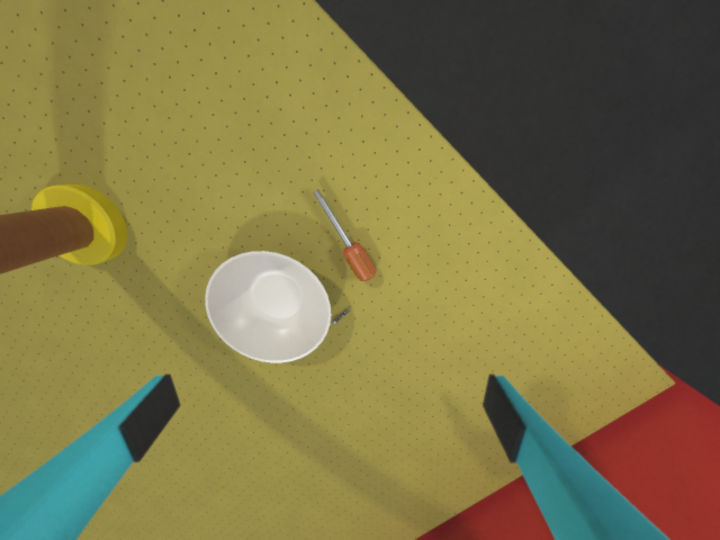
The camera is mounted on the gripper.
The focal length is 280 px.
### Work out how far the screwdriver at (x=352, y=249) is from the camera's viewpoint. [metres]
0.307 m

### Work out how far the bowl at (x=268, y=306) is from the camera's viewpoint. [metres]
0.356 m

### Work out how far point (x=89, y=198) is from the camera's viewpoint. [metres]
0.299 m

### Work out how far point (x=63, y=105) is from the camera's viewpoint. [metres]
0.284 m

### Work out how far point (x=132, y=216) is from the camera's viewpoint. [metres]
0.323 m

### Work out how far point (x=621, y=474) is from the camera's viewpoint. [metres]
0.385 m

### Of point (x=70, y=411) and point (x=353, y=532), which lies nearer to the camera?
point (x=70, y=411)

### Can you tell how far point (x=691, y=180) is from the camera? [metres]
0.913 m

